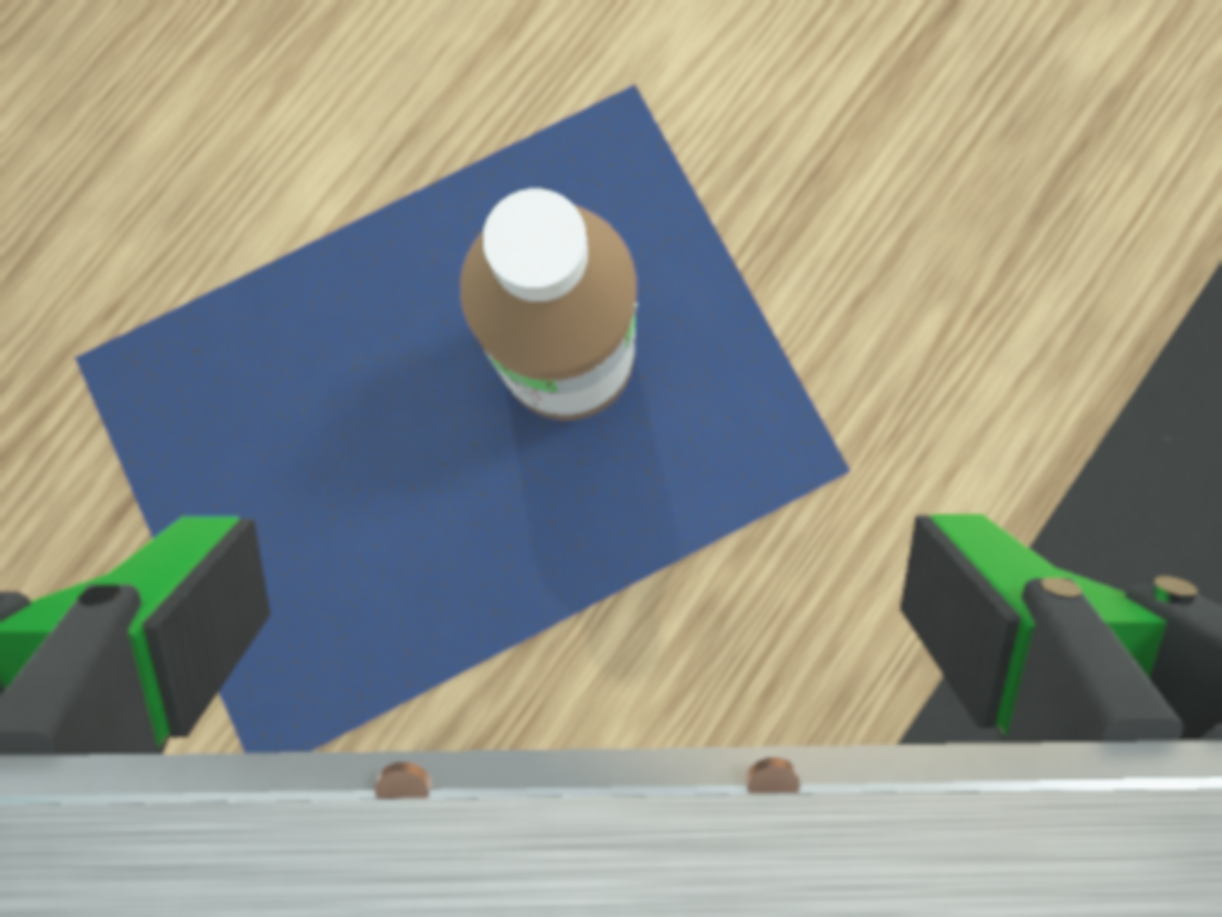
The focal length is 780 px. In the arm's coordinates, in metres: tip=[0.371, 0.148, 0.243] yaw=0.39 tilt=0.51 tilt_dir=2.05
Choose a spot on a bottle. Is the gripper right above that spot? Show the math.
Bottle: pixel (552, 304)
Spot straight below the gripper: (611, 561)
Offset right in the picture ≈ -0.017 m
Offset up in the picture ≈ 0.080 m
Picture right, in the arm's axes = (cos(yaw), sin(yaw)) = (cos(0.39), sin(0.39)) = (0.925, 0.380)
Picture up, in the arm's axes = (-sin(yaw), cos(yaw)) = (-0.380, 0.925)
Move = offset right * picture right + offset up * picture up = -0.017 * (0.925, 0.380) + 0.080 * (-0.380, 0.925) = (-0.046, 0.068) m
New position = tip + move = (0.371, 0.148) + (-0.046, 0.068) = (0.325, 0.216) m
Length of the move = sqrt((-0.046)^2 + 0.068^2) = 0.082 m
Lined up (within 0.02 m)? 0.082 >= 0.02, so no
